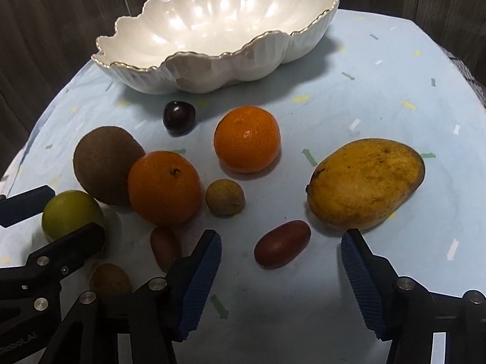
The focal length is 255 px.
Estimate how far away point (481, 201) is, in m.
0.138
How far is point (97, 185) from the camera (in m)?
0.131
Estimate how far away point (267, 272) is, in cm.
12.9
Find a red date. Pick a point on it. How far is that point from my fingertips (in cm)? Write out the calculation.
Where the fingertips would meet: at (282, 237), depth ≈ 12.9 cm
Red date: at (282, 243), depth ≈ 12.5 cm
Ahead = object depth - fingertip depth = 12.5 - 12.9 = -0.4 cm
Right of the fingertips ≈ 0.0 cm
Down from the fingertips ≈ 0.2 cm
Straight-line distance = √(ahead² + right² + down²) = √((-0.4)² + 0.0² + 0.2²) = 0.4 cm
